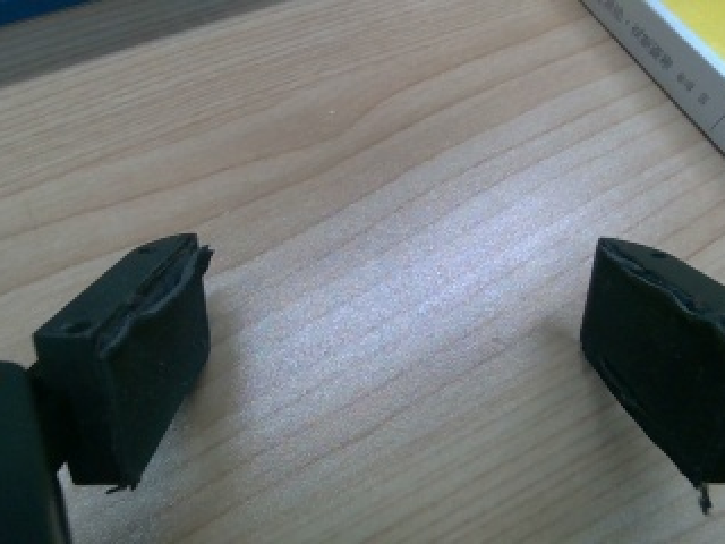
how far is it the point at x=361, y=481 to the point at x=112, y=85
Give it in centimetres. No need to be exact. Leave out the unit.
12
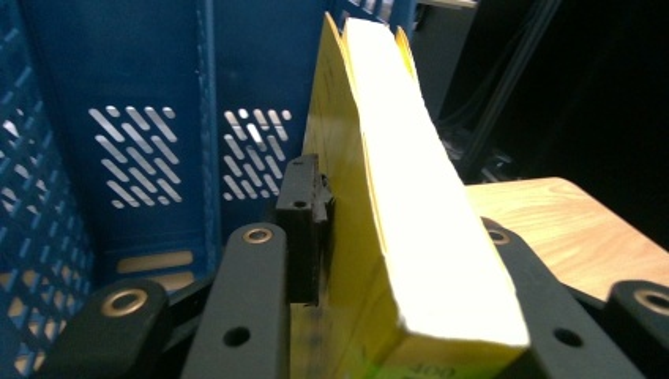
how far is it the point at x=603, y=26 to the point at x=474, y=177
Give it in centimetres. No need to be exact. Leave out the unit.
75
